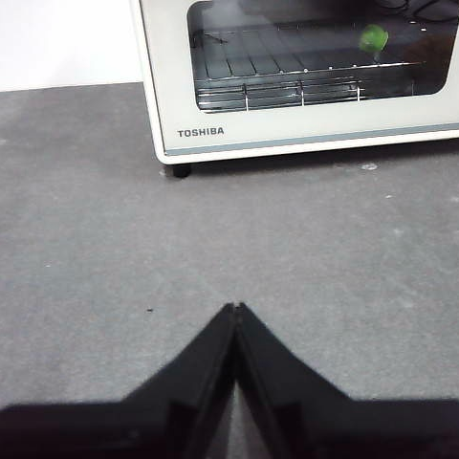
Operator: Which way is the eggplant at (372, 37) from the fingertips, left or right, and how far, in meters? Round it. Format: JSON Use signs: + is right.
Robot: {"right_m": 0.11}
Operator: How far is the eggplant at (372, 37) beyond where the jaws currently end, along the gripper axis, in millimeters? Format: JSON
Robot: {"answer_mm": 293}
